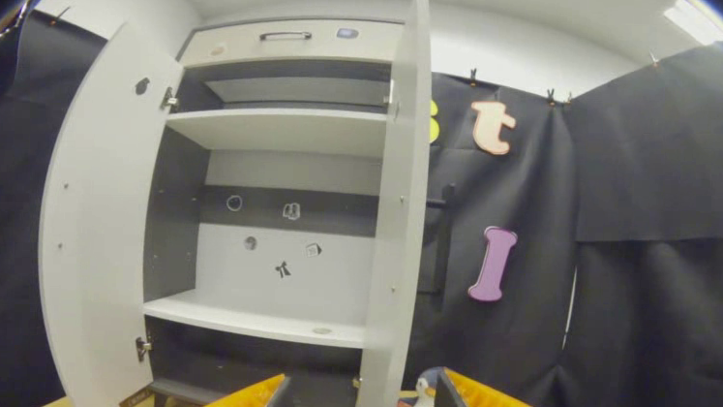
Question: Along the viewing direction, how far away is the spot at pixel (596, 220)?
a: 0.510 m b: 0.910 m
Answer: b

Question: Estimate the camera's range to the spot at pixel (439, 166).
a: 1.122 m b: 1.654 m c: 0.761 m d: 0.516 m
Answer: a

Question: whether the spot at pixel (415, 397) is farther from the viewer than the spot at pixel (116, 371)
a: No b: Yes
Answer: b

Question: From the spot at pixel (439, 166), how far is the spot at pixel (228, 358)?
a: 0.470 m b: 1.016 m
Answer: b

Question: What distance separates the spot at pixel (228, 358) from the camera?
a: 2.423 m b: 0.394 m c: 1.322 m d: 0.722 m
Answer: d

Question: dist the spot at pixel (596, 220) to the spot at pixel (500, 128)?
a: 2.212 m b: 0.550 m c: 4.438 m d: 1.103 m
Answer: b

Question: Looking at this photo, what's the depth of the spot at pixel (500, 128)?
a: 2.486 m b: 1.141 m
Answer: b

Question: Tell me the distance between the camera and the spot at pixel (559, 334).
a: 0.172 m b: 0.957 m c: 0.305 m d: 0.540 m
Answer: b

